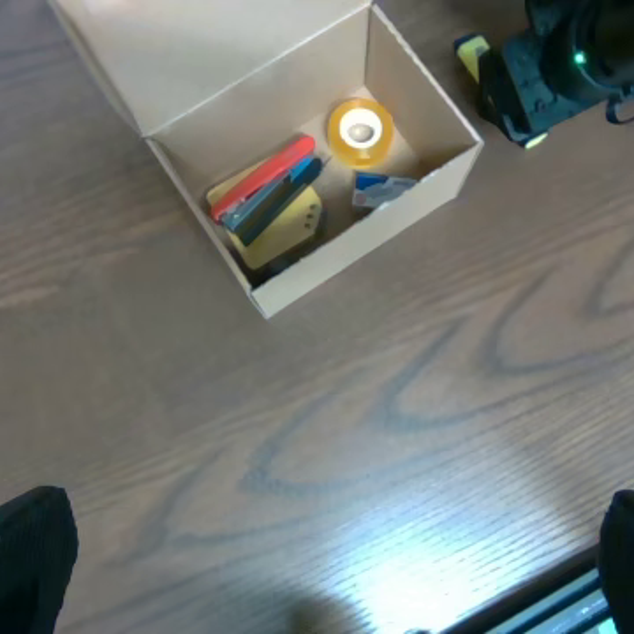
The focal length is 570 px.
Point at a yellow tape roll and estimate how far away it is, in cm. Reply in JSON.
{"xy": [360, 124], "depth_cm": 48.9}
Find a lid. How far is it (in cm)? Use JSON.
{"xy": [173, 46], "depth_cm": 41.2}
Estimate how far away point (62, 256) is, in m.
0.483
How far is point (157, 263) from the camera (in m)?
0.481
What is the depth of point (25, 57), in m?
0.518
